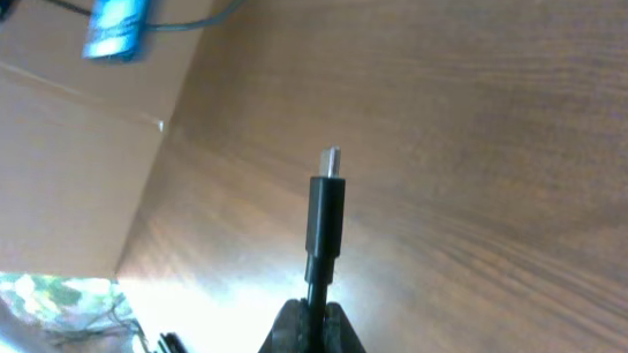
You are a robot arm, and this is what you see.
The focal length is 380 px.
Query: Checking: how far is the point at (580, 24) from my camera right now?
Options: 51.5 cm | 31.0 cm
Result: 31.0 cm
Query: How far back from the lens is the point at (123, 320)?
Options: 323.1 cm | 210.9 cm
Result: 210.9 cm
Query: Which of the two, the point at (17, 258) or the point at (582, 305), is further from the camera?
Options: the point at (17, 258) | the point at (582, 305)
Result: the point at (17, 258)
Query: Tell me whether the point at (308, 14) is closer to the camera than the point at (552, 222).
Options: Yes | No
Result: No
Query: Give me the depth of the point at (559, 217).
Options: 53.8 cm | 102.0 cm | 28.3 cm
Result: 28.3 cm
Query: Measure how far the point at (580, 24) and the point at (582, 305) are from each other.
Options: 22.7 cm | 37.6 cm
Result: 22.7 cm
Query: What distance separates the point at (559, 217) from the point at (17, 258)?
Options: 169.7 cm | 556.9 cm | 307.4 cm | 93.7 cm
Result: 93.7 cm
